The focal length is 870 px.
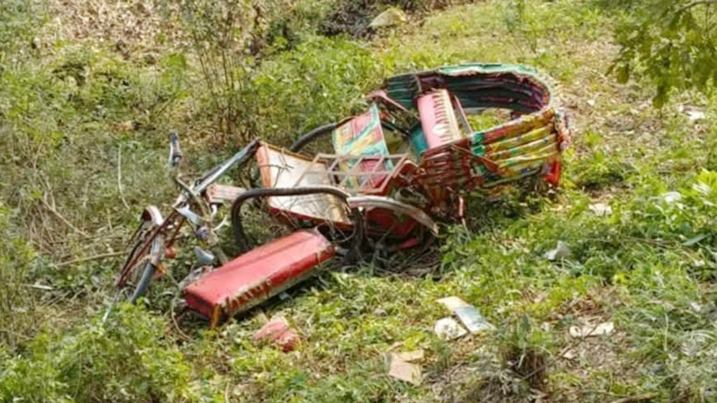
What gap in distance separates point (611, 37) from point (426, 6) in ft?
8.32

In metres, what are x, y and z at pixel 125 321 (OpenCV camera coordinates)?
(-1.15, 0.59, 4.29)

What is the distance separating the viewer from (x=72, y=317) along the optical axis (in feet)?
18.0

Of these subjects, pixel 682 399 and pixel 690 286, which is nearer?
pixel 682 399

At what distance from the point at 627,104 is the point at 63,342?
17.4ft

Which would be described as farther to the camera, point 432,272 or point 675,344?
point 432,272

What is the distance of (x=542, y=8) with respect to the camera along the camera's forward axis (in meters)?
9.88

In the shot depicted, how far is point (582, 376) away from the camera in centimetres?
393

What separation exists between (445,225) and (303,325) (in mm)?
1282

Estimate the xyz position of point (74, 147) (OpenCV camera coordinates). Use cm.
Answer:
(-236, -45, 721)

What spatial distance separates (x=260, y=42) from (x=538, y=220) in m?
4.49

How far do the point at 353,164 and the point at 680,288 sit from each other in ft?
8.47

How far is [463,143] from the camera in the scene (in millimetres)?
5576

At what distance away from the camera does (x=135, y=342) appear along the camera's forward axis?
14.1 ft

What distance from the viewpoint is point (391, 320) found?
16.3ft

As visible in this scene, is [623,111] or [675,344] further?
[623,111]

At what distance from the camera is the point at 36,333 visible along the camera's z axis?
5.06 m

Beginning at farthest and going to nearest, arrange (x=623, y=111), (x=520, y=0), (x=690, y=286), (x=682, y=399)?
(x=520, y=0)
(x=623, y=111)
(x=690, y=286)
(x=682, y=399)

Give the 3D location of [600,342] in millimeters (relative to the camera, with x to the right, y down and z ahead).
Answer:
(1159, 676, 4197)

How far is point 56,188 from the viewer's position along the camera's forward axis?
21.8 feet

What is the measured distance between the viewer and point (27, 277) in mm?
5680

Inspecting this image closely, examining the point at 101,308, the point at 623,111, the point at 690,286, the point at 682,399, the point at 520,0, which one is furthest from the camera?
the point at 520,0

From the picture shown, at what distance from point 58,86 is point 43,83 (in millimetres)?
408
